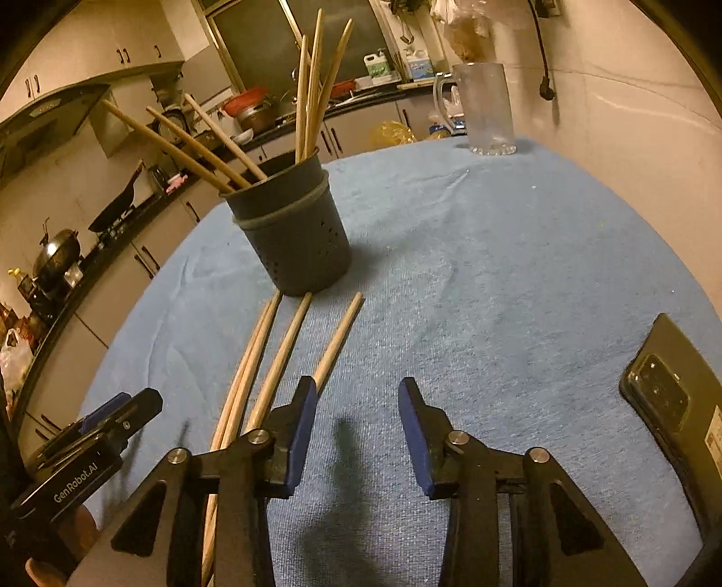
Question: camera to the surface at (198, 309) distance pls
Measure in centimetres.
Answer: around 26.8 centimeters

Question: camera to the surface at (449, 384) distance pls
Measure in centimetres.
Answer: around 13.6 centimeters

Question: camera to the surface at (407, 459) distance pls
Measure in centimetres.
Answer: around 11.6 centimeters

Question: camera to the surface at (345, 449) distance pls
Measure in centimetres.
Answer: around 12.9 centimeters

Question: camera to the surface at (131, 216) distance pls
Measure in centimetres.
Answer: around 101.3 centimeters

Question: camera to the surface at (324, 536) distance pls
Measure in centimetres.
Answer: around 9.8 centimeters

Question: what is distance of the surface at (391, 229) to the camera
Measure in centimetres.
Answer: around 25.6 centimeters

